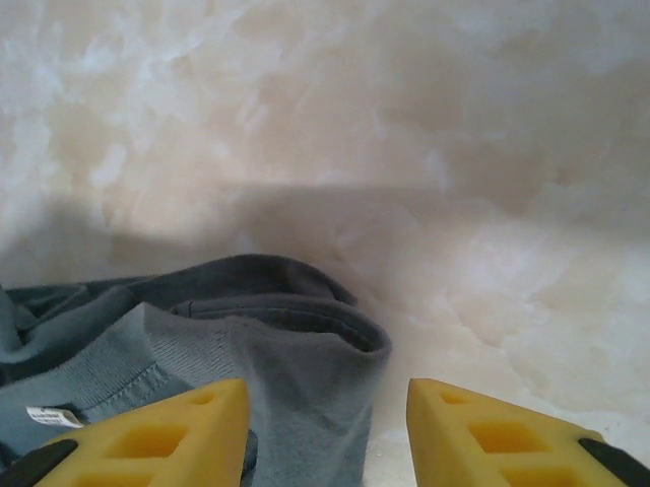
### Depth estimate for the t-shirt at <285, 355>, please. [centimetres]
~11.5 cm

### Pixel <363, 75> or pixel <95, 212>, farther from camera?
pixel <95, 212>

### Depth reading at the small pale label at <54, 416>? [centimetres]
~15.5 cm

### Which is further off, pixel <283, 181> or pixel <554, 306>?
pixel <283, 181>

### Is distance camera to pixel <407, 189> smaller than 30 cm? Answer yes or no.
yes

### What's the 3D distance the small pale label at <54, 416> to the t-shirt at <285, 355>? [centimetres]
~10.9 cm

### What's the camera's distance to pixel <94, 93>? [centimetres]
~20.2 cm

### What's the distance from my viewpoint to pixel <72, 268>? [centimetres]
~20.7 cm

